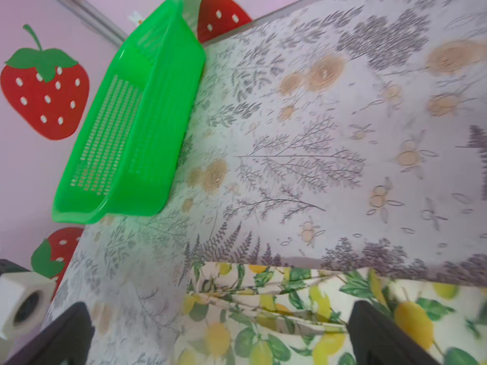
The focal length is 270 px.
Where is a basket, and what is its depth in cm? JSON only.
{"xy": [119, 169], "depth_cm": 32.6}
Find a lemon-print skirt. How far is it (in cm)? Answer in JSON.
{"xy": [263, 348], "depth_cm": 20.2}
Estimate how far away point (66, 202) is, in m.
0.495
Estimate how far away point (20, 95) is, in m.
0.570
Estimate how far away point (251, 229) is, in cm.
28.0
